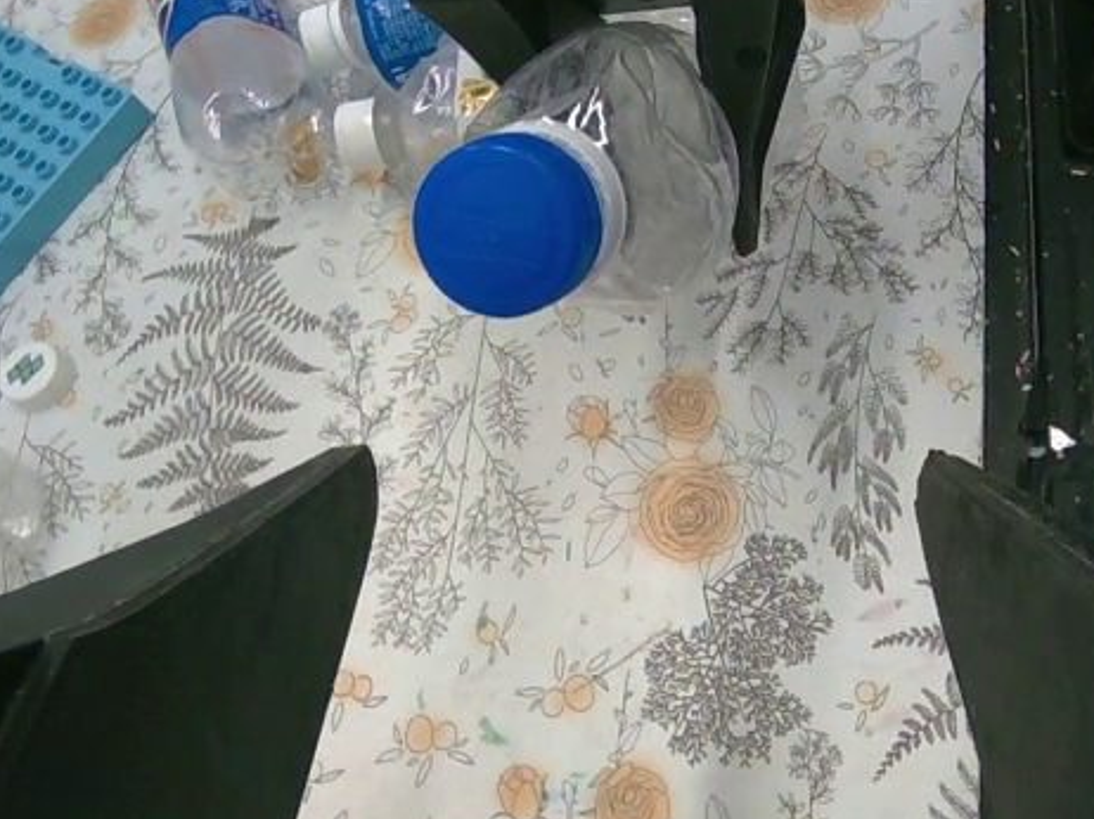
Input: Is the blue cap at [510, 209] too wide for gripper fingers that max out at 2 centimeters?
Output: Yes
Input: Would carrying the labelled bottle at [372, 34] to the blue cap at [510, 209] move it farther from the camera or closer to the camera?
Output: Closer
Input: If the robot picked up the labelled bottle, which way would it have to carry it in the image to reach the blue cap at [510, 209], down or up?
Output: Down
